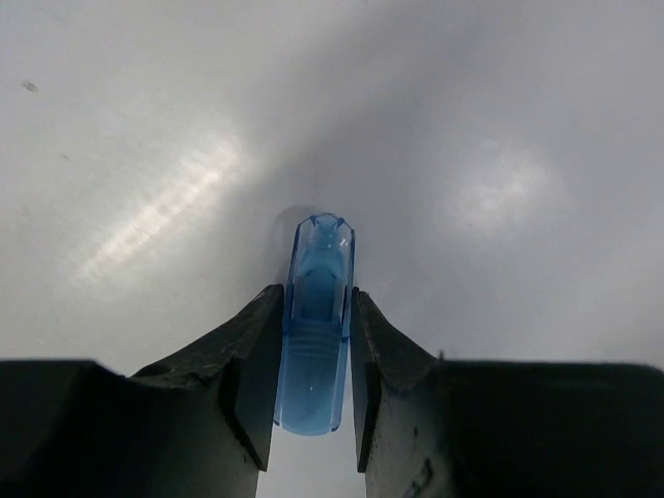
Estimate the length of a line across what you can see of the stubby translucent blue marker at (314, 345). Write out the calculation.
Actual span ≈ 7.8 cm
Edges: (306, 435), (326, 214)
Span in pixels = √((326 − 306)² + (435 − 214)²) = 222 px
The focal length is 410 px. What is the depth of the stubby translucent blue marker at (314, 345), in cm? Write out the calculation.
Depth = focal length × actual span / span in pixels = 410 × 7.8 / 222 = 14.4 cm
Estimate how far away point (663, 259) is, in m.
0.171
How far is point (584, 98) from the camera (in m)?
0.149
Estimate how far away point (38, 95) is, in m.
0.128
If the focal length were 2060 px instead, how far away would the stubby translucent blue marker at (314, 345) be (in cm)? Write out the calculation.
Depth = focal length × actual span / span in pixels = 2060 × 7.8 / 222 = 72.4 cm
